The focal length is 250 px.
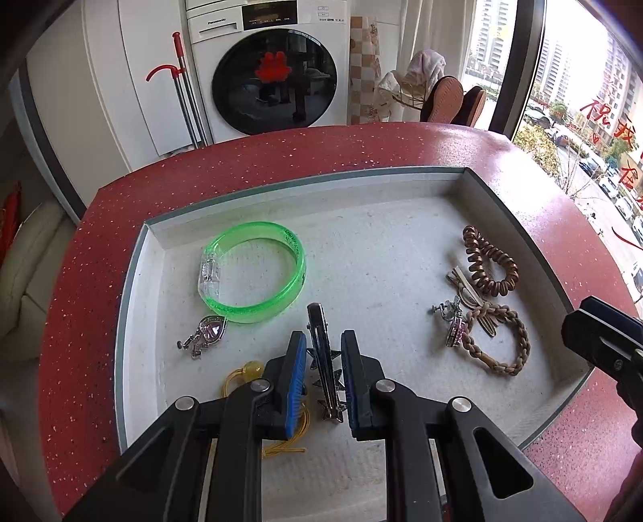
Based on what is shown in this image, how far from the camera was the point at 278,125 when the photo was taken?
91.2 centimetres

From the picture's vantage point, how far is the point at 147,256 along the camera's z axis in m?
0.15

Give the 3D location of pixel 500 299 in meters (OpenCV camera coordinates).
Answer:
(0.132, 0.019, 0.152)

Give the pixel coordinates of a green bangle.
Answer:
(257, 273)

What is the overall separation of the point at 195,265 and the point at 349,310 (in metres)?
0.12

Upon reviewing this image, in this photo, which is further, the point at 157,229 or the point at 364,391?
the point at 157,229

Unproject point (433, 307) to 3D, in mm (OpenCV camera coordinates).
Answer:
(70, 21, 148)

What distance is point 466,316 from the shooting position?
142 millimetres

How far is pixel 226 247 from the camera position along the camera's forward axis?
17.3 centimetres

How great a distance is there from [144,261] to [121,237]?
0.342 feet

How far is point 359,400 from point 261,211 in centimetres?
15.2

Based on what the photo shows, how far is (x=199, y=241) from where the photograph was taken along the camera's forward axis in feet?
0.60

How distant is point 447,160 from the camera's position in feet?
0.87

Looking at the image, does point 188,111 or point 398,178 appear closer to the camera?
point 398,178

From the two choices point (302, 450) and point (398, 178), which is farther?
point (398, 178)

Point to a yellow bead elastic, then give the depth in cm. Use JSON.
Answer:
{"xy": [251, 369], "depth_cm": 12.0}

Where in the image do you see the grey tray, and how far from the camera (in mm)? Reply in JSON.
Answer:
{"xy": [361, 176], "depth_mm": 184}

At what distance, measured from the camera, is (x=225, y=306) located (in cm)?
13.6

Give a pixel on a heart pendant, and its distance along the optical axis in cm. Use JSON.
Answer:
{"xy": [207, 331], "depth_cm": 13.7}

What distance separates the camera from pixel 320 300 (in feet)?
0.50

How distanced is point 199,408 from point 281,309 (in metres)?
0.09
